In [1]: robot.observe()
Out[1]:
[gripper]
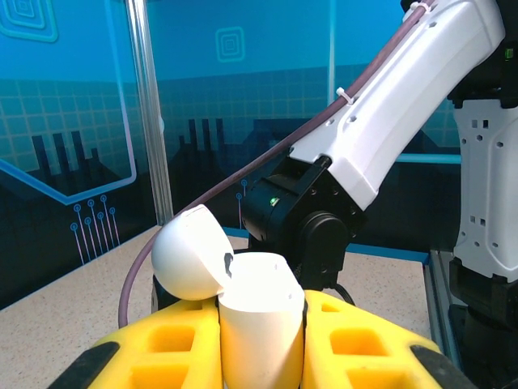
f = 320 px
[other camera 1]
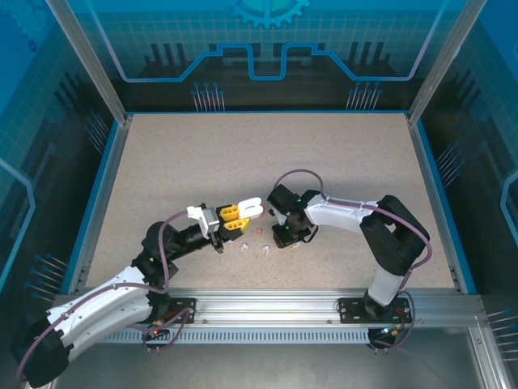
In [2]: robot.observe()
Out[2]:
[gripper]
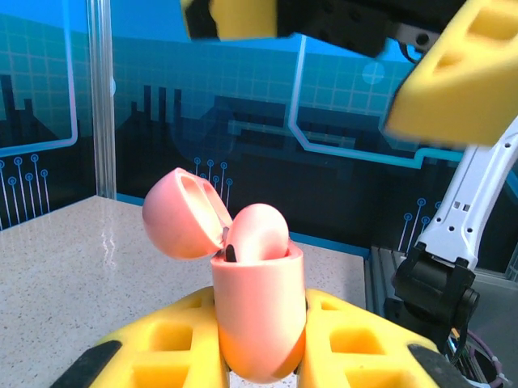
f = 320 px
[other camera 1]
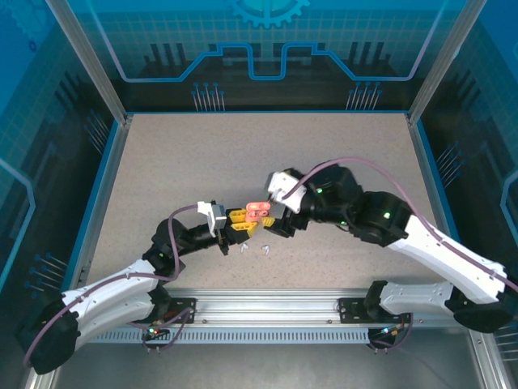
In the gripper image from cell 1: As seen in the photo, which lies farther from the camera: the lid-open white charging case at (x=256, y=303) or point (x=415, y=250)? point (x=415, y=250)
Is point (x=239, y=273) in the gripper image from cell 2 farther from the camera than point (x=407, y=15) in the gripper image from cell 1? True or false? False
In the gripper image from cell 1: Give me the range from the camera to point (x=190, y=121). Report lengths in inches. 33.9
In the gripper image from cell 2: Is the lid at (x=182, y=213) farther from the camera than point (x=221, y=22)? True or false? False
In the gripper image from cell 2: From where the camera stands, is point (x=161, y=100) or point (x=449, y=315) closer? point (x=449, y=315)
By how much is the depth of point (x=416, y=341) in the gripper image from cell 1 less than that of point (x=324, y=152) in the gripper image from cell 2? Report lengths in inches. 25.5
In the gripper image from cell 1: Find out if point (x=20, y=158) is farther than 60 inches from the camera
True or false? False
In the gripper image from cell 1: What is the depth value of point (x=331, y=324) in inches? 2.7
